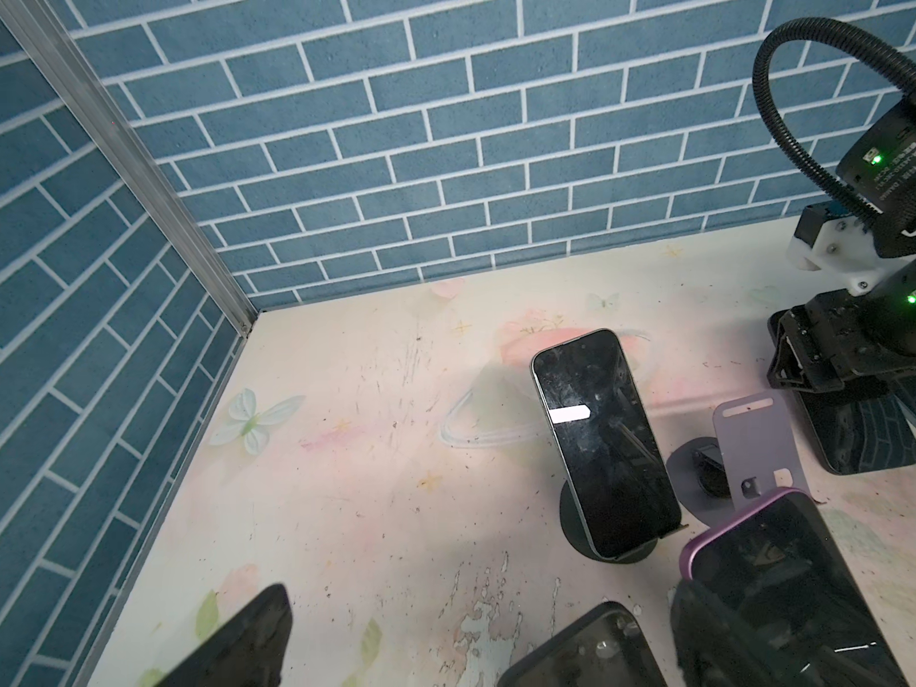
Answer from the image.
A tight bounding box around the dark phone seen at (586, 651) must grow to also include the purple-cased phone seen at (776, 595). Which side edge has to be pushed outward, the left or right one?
right
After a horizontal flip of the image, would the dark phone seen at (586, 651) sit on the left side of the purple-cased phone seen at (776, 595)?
no
